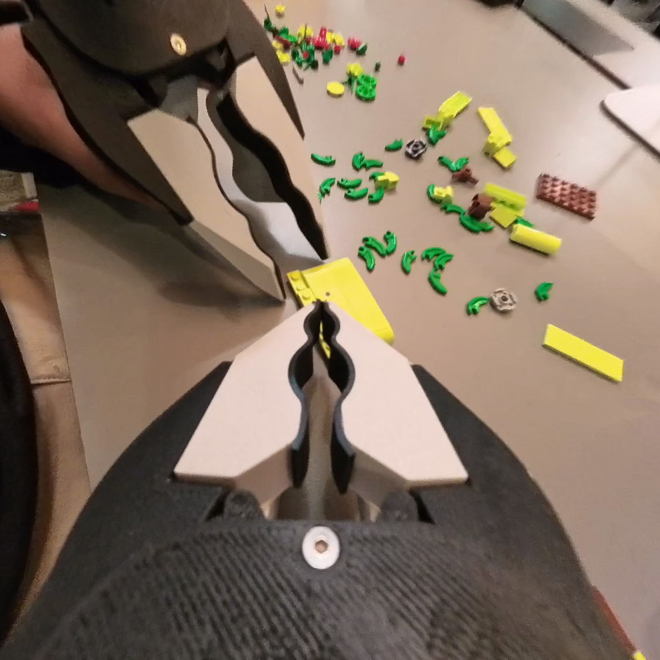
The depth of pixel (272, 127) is 15.5 cm.
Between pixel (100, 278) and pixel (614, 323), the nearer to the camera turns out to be pixel (100, 278).
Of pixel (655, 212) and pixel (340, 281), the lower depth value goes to pixel (340, 281).
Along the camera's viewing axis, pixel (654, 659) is 13.6 cm out.
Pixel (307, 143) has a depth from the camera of 24.7 cm.
